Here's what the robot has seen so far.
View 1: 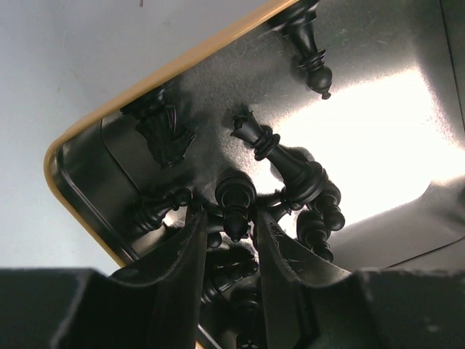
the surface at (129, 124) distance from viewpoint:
15.3 cm
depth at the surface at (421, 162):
16.4 cm
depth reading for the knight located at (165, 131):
13.6 cm
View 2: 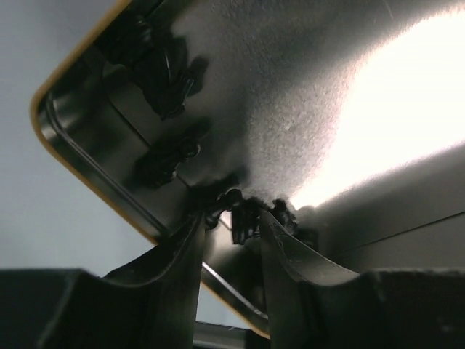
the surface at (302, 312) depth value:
5.2 cm
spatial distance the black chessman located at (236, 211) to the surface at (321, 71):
8.9 cm
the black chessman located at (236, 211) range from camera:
17.2 cm
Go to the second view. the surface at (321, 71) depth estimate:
13.3 cm
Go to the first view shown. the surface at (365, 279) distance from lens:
3.3 cm
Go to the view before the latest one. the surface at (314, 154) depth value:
16.2 cm
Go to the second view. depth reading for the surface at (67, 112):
12.2 cm
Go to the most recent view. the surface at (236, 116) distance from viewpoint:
15.1 cm
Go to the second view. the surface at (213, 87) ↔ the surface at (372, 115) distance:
8.1 cm
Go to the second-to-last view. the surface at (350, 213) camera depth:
18.0 cm
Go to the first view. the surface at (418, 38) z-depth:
13.5 cm
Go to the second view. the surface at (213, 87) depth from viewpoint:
14.3 cm
